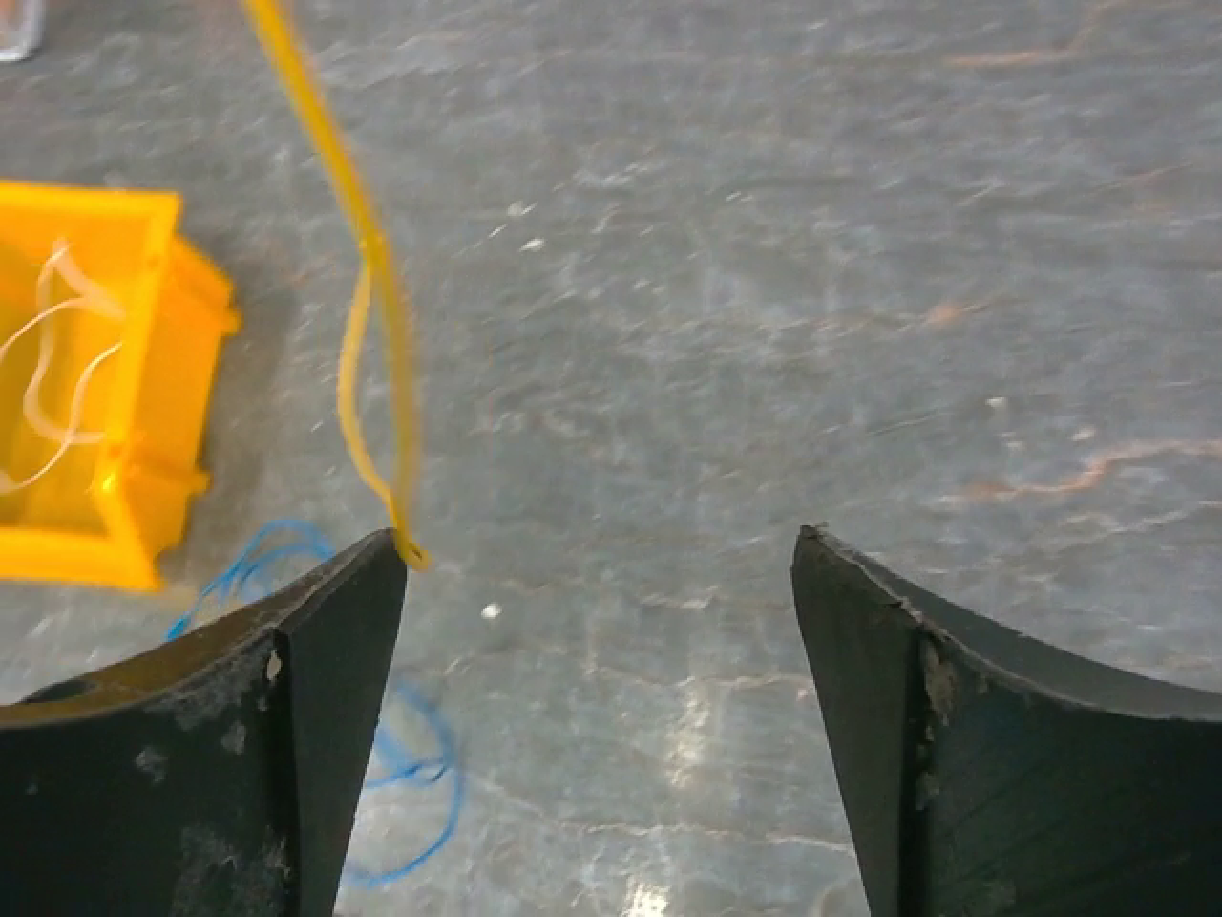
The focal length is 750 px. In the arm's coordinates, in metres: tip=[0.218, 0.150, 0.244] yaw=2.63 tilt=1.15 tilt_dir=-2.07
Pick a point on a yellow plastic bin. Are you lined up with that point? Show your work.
Yellow plastic bin: at (138, 411)
Spot straight below the gripper: (609, 620)
Error right in the picture ≈ -0.207 m
Error up in the picture ≈ 0.088 m
Picture right, in the arm's axes = (cos(yaw), sin(yaw)) = (cos(2.63), sin(2.63)) = (-0.872, 0.490)
Picture up, in the arm's axes = (-sin(yaw), cos(yaw)) = (-0.490, -0.872)
Move = error right × picture right + error up × picture up = -0.207 × (-0.872, 0.490) + 0.088 × (-0.490, -0.872) = (0.137, -0.178) m
New position = tip + move = (0.218, 0.150) + (0.137, -0.178) = (0.355, -0.028) m
Length of the move = √(0.137² + (-0.178)²) = 0.225 m
Lined up (within 0.02 m)? 0.225 ≥ 0.02, so no
